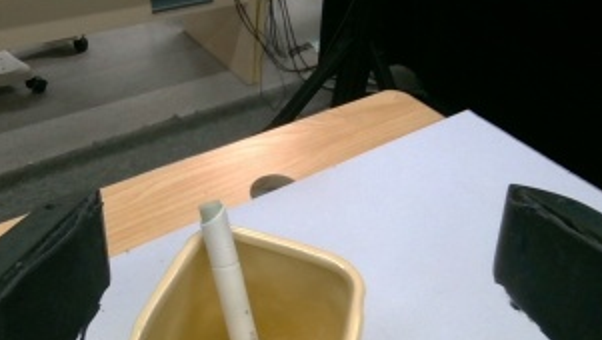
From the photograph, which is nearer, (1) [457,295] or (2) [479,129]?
(1) [457,295]

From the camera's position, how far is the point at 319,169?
0.444 metres

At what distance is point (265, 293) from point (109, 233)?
192mm

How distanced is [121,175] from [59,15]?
18.82 inches

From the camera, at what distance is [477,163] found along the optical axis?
1.466 ft

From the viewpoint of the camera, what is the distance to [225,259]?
0.609 ft

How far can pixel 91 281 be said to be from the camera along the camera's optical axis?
0.262 feet

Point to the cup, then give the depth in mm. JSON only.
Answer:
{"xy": [343, 287], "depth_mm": 193}

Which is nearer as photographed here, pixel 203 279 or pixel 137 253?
pixel 203 279

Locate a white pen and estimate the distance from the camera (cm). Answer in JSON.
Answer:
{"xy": [233, 309], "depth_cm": 18.4}

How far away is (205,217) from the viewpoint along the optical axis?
18.7 cm

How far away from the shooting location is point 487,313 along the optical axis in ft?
1.034

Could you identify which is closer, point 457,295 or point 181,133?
point 457,295

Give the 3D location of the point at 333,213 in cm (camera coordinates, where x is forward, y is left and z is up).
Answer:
(37.1, -2.6, -3.7)

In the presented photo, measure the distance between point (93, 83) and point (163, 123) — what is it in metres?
0.399

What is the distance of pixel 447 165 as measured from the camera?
1.441 ft

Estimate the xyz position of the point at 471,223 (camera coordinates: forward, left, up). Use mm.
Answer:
(381, -142, -45)

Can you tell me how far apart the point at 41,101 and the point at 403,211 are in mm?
1537

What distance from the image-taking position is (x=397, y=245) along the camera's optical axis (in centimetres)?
35.3
